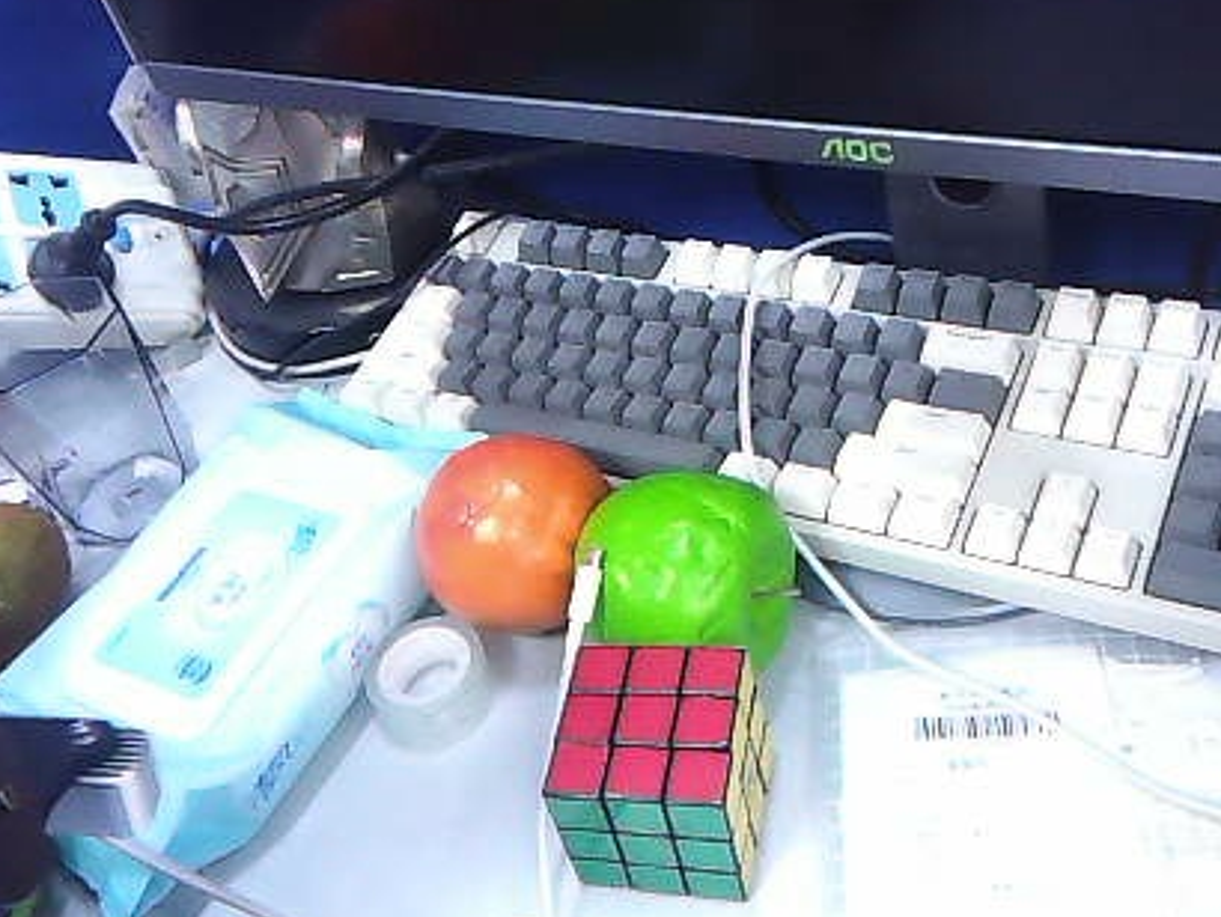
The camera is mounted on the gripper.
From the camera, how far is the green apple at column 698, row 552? Close to 45.5cm.
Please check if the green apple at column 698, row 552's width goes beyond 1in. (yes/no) Yes
